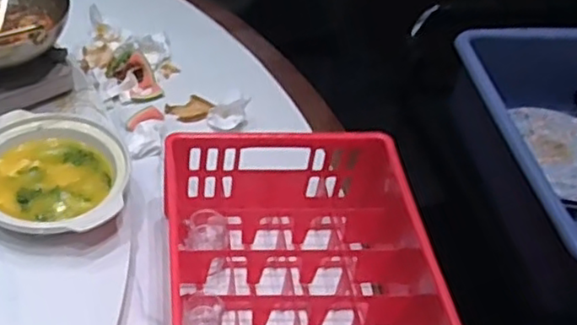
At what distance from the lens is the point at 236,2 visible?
180.3 centimetres

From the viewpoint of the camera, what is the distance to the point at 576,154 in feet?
3.687

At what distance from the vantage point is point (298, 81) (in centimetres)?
126.3

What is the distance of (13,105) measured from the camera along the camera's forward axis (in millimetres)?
1008

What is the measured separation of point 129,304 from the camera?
81.5 centimetres

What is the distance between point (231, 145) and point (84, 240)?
9.75 inches

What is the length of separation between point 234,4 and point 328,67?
309 mm

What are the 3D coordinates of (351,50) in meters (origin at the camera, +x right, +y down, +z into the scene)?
(0.151, -0.287, 1.778)

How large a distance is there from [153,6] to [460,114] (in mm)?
652

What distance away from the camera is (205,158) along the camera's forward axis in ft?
3.010

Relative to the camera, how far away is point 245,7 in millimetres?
1807

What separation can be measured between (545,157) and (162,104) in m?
0.638

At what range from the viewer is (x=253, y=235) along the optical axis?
3.022 feet

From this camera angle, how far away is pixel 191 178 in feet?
3.134

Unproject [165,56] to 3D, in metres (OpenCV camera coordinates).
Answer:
(-0.242, -0.207, 1.258)

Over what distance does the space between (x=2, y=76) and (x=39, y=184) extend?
0.806ft

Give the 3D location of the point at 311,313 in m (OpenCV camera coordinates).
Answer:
(0.029, 0.199, 0.846)

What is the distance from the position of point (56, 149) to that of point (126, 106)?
231mm
